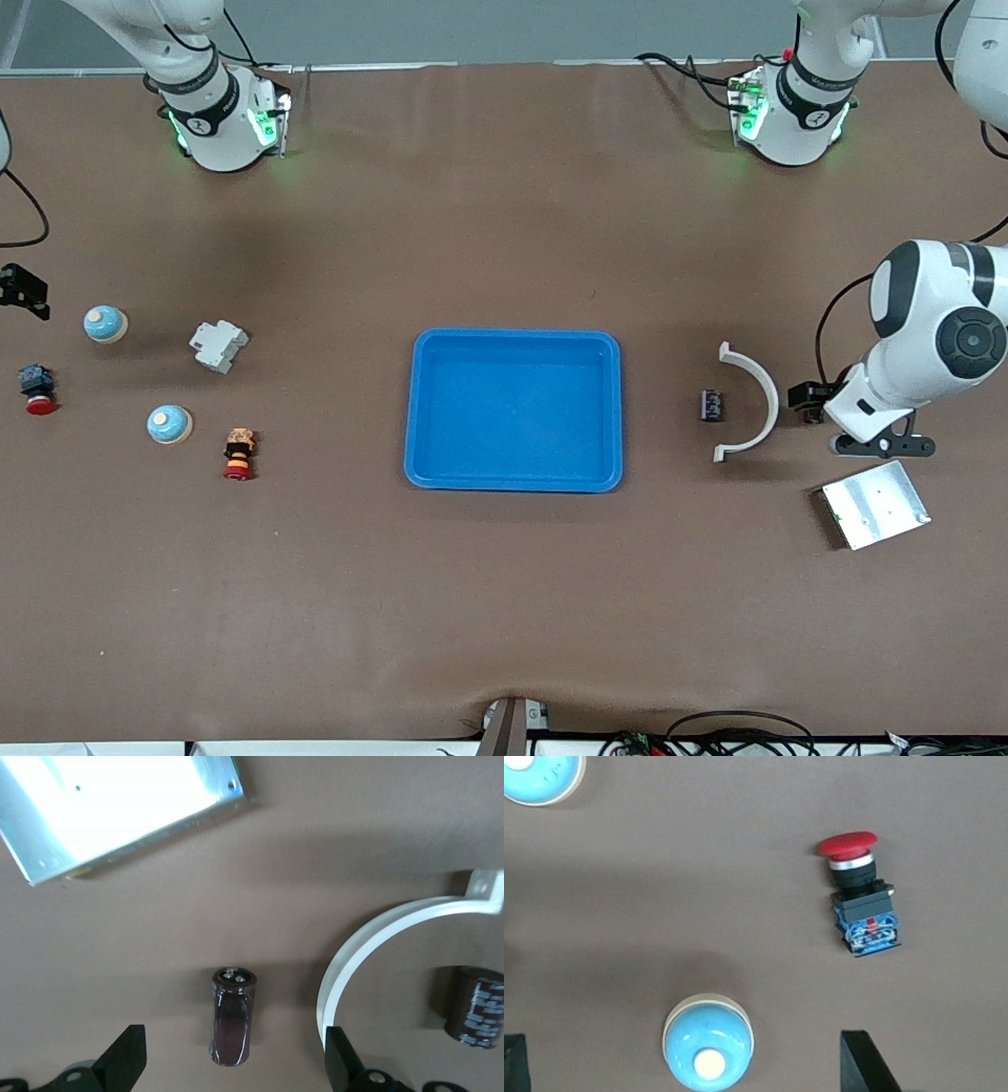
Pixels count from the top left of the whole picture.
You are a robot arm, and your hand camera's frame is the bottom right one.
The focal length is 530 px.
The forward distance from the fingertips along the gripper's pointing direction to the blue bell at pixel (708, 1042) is 17.0 centimeters.
